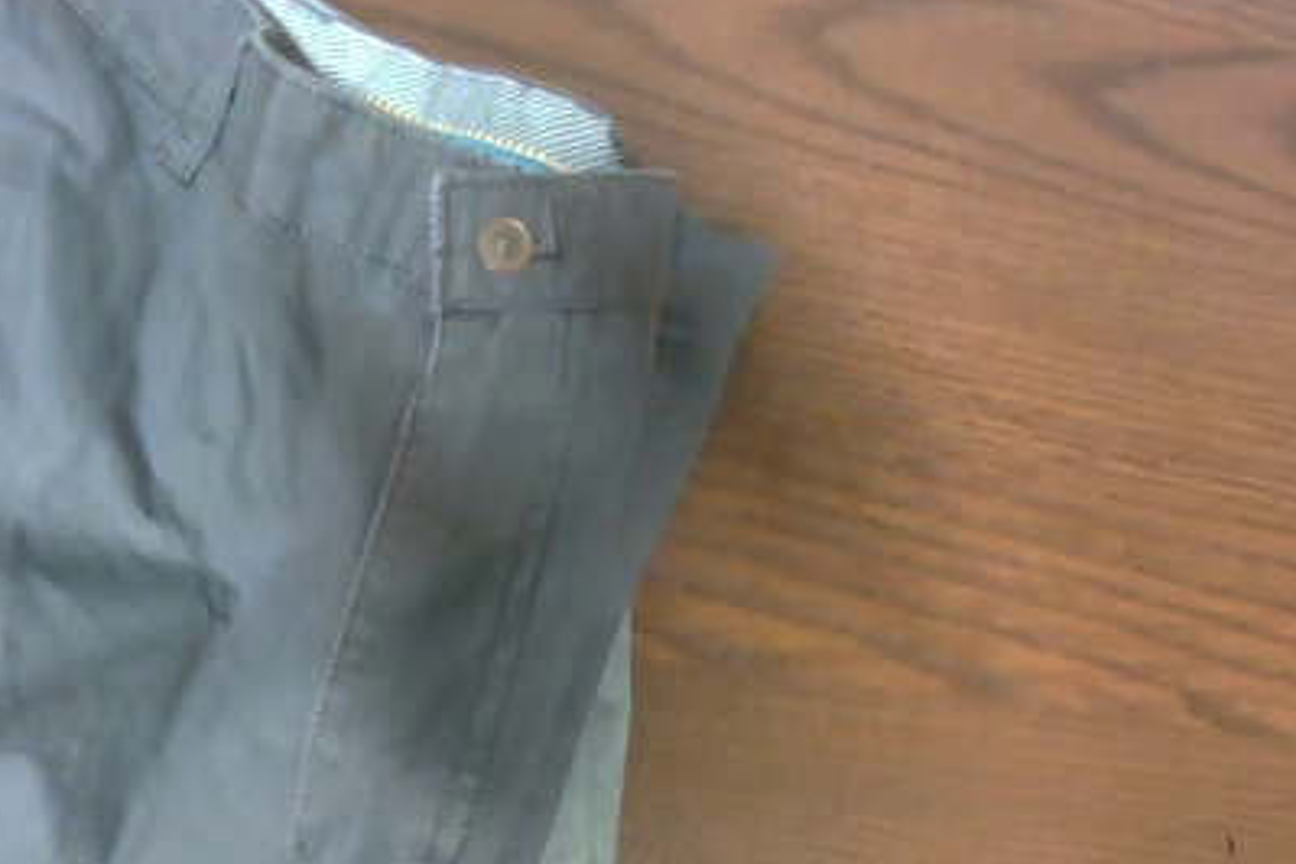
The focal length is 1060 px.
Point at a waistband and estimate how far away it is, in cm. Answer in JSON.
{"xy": [293, 95], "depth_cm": 26.2}
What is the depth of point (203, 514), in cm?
29.3
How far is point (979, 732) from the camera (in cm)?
33.8
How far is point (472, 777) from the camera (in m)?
0.26
